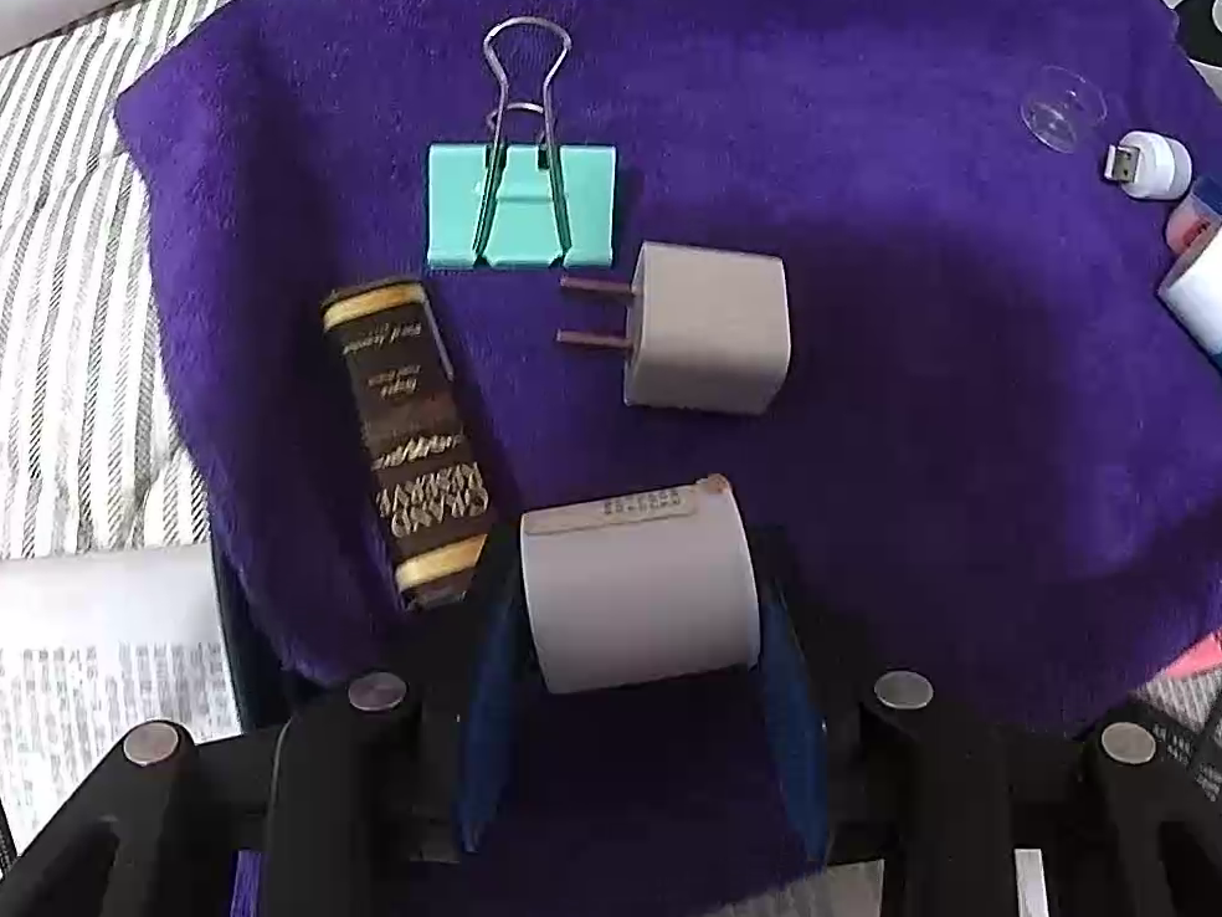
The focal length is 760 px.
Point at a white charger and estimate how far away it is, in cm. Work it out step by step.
Pixel: (707, 338)
Edge pixels: (669, 406), (681, 246)
Apparent size = √((681 − 669)² + (406 − 246)²) = 160 px
True size ≈ 3.1 cm
Depth = focal length × true size ÷ apparent size = 760 × 3.1 ÷ 160 = 14.7 cm
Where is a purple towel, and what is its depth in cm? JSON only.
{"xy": [996, 456], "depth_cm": 16.4}
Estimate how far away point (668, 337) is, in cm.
13.8
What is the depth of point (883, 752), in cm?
6.9
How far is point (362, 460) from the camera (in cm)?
13.6
